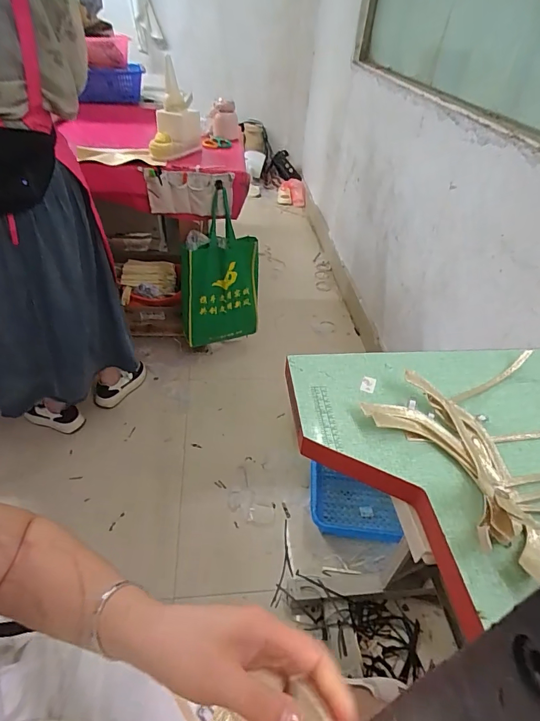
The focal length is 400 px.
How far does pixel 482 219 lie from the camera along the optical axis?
1084mm

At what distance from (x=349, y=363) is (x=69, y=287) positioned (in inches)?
30.63

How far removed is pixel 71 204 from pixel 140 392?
0.744 meters

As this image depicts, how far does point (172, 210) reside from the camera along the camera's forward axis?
132.4 centimetres

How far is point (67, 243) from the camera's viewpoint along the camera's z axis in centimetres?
99.9

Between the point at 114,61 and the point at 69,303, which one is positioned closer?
the point at 69,303

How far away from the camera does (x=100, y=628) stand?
0.291 metres

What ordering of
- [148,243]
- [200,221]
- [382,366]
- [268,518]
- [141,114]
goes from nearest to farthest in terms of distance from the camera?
[382,366] → [268,518] → [200,221] → [141,114] → [148,243]

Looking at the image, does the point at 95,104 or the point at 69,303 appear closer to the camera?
the point at 69,303

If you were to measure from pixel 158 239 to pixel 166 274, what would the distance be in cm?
59.2

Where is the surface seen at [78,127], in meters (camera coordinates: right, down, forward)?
(-0.726, -0.883, 1.527)

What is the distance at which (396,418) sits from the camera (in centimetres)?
54.0

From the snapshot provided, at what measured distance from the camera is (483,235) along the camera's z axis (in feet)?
3.526

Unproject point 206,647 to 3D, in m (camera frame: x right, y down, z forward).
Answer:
(-0.039, 0.176, 0.247)

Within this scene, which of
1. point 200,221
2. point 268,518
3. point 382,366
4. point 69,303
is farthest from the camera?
point 200,221

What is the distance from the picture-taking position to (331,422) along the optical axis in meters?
0.545

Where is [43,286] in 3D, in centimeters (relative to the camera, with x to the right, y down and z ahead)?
(-57.4, -18.8, 102.3)

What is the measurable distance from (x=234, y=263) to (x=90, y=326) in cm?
53.3

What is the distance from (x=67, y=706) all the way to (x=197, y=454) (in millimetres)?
979

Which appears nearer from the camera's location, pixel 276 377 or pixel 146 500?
pixel 146 500

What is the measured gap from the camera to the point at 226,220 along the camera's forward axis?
1374mm

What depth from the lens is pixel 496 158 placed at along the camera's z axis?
40.37 inches

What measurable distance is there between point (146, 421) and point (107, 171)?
841 millimetres
